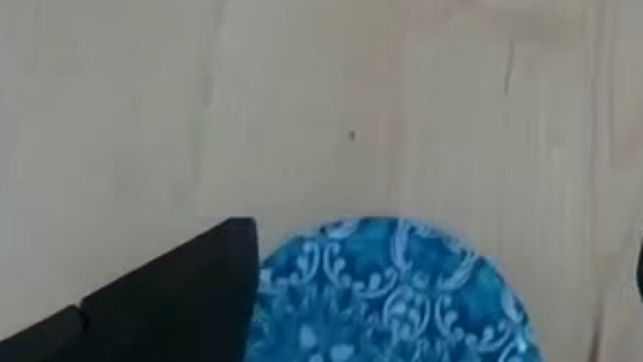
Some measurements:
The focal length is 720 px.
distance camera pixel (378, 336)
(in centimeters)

Roughly 13.6 cm

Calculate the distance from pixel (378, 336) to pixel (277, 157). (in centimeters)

Roughly 6.2 cm

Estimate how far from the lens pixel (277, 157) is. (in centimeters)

Roughly 18.2 cm

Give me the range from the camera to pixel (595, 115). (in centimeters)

Roughly 18.1 cm

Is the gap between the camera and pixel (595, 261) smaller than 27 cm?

Yes

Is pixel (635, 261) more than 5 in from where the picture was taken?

Yes

